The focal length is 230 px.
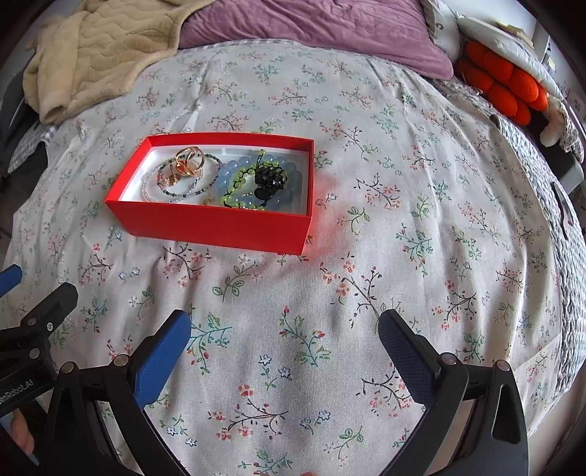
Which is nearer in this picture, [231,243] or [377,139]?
[231,243]

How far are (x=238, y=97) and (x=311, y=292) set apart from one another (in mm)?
313

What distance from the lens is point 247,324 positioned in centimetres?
17.2

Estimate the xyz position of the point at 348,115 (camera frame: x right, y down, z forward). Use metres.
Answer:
(0.092, -0.194, 0.283)

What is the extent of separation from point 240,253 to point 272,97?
26.5 cm

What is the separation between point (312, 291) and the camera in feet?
0.59

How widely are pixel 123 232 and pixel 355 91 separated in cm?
40.2

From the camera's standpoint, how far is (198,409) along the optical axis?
0.13 metres

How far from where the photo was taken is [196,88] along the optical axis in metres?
0.30

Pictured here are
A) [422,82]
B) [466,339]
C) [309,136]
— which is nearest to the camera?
[466,339]

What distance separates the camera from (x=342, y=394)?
14.4 cm

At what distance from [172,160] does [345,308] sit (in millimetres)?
213

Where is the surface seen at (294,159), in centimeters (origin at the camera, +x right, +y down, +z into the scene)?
(0.7, -8.1, 19.6)

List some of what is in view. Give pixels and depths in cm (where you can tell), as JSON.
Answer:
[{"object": "pale blue bead bracelet", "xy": [289, 182]}, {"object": "beige fleece blanket", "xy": [99, 51]}, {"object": "green bead strand", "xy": [239, 181]}, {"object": "purple pillow", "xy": [322, 26]}, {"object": "red open box", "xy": [212, 223], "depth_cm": 16.4}]

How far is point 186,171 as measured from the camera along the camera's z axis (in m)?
0.18

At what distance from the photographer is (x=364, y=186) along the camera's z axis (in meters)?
0.23

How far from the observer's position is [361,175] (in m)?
0.24

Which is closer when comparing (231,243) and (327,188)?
(231,243)
